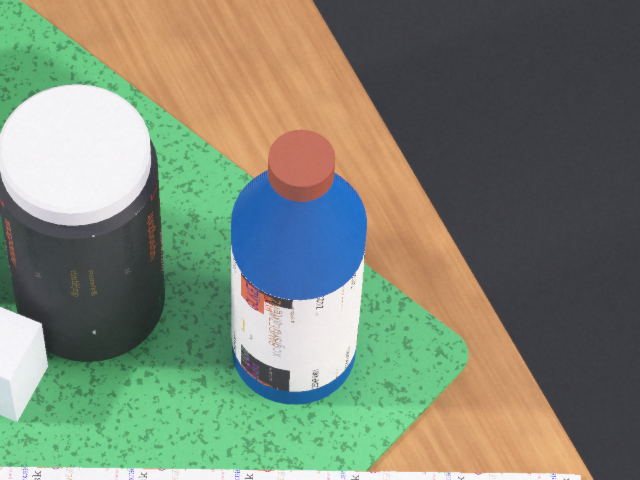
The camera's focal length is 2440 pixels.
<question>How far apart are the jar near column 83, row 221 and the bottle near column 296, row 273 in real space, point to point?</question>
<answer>Measured in 3D, the distance from the jar near column 83, row 221 to the bottle near column 296, row 273 is 101mm.</answer>
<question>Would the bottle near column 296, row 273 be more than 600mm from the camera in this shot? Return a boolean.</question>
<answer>true</answer>
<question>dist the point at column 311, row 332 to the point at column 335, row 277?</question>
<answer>Taking depth into account, the point at column 311, row 332 and the point at column 335, row 277 are 48mm apart.</answer>
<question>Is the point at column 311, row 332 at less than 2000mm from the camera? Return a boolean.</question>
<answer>true</answer>
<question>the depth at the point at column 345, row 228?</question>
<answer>The estimated depth of the point at column 345, row 228 from the camera is 1118mm.</answer>
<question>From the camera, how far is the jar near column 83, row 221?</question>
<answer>The photo places the jar near column 83, row 221 at a depth of 1119mm.</answer>
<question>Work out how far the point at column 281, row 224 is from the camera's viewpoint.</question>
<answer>The depth of the point at column 281, row 224 is 1106mm.</answer>
